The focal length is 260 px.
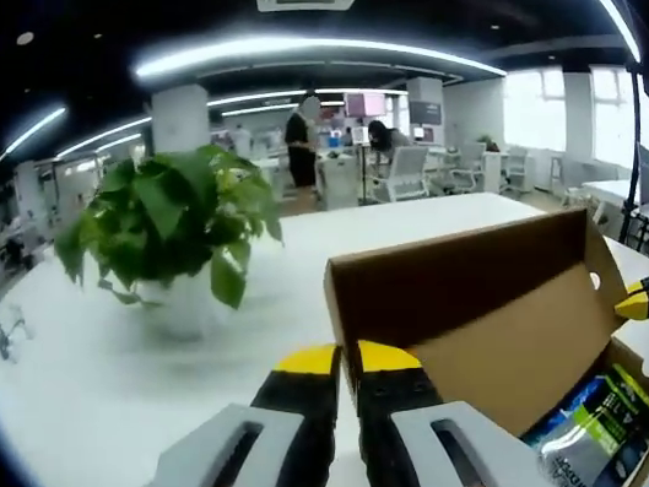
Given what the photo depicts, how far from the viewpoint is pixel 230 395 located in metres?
0.274

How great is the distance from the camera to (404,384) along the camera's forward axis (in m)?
0.071

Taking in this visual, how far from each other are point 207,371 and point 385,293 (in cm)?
30.8

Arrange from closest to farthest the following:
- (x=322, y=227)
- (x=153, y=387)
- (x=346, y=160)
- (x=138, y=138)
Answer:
1. (x=153, y=387)
2. (x=322, y=227)
3. (x=346, y=160)
4. (x=138, y=138)

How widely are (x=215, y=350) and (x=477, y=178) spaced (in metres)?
4.292

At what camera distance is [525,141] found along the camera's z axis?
12.209 ft

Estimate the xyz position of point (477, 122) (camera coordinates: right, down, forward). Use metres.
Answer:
(3.528, -2.809, 4.773)

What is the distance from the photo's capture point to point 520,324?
15.5 cm

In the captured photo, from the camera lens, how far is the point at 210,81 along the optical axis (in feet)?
14.261

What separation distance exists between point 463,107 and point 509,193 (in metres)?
2.850

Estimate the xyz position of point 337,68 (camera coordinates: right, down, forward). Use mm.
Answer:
(215, -3796, 4704)

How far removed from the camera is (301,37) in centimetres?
290.2

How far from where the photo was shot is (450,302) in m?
0.152

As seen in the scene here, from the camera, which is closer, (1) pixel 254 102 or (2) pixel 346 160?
(2) pixel 346 160

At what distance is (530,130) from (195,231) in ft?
18.809

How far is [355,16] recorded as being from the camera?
2.467 meters

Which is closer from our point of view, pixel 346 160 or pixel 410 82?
pixel 346 160

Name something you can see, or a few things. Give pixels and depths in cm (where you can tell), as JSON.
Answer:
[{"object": "table", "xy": [81, 402]}, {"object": "potted green plant", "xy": [168, 231], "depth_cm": 21.7}, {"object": "lid", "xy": [461, 304], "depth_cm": 15.6}]
